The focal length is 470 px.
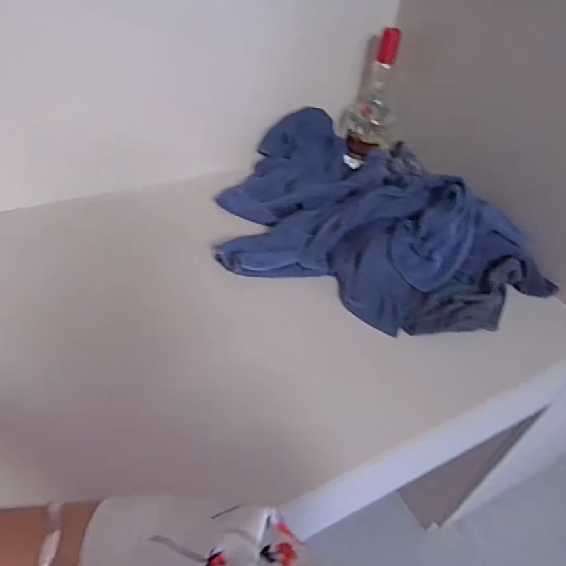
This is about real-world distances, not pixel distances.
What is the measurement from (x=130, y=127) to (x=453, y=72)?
57.5cm

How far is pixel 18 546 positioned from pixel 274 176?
2.163ft

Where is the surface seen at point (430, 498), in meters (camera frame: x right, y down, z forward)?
(0.353, 0.518, 1.116)

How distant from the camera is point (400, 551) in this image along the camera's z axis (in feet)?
3.71

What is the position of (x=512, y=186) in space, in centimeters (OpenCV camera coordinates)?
(38.3, -16.0, 79.5)

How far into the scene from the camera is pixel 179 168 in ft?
2.75

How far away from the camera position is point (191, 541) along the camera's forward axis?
290mm

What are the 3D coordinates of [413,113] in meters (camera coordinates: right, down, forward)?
(0.254, -0.328, 0.923)

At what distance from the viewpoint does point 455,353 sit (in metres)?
0.57

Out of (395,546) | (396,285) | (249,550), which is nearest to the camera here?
(249,550)

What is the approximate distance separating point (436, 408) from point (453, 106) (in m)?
0.57

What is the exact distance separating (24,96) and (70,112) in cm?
6.6

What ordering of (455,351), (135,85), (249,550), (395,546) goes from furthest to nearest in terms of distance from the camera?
1. (395,546)
2. (135,85)
3. (455,351)
4. (249,550)

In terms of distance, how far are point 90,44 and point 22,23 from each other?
95mm

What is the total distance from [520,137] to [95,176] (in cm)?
70.6

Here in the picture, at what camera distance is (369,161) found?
91.3 centimetres

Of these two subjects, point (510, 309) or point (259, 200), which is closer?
point (510, 309)

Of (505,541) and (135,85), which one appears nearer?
(135,85)

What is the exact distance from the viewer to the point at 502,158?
80.6 centimetres

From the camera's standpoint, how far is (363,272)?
2.235 ft

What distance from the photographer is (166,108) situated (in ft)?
2.67

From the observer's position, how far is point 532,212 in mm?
760

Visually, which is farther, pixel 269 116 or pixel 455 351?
pixel 269 116
